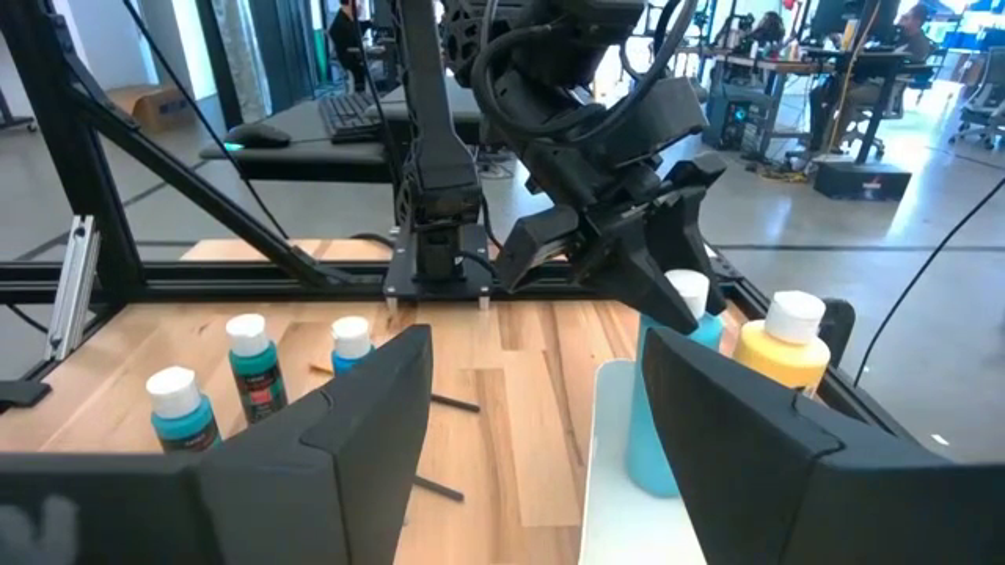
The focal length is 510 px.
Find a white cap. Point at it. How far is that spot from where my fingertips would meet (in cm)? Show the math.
Where the fingertips would meet: pixel (547, 371), depth ≈ 10.9 cm
White cap: pixel (796, 308), depth ≈ 29.0 cm
Ahead = object depth - fingertip depth = 29.0 - 10.9 = 18.1 cm
Right of the fingertips ≈ 16.1 cm
Down from the fingertips ≈ -0.5 cm
Total distance = √(ahead² + right² + down²) = √(18.1² + 16.1² + (-0.5)²) = 24.2 cm
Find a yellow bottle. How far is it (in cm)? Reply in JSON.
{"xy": [782, 350], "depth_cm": 29.3}
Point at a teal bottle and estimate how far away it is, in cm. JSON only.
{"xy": [253, 347], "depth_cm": 37.5}
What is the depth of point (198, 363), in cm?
49.2
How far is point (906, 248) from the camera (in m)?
2.971
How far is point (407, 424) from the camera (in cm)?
8.5
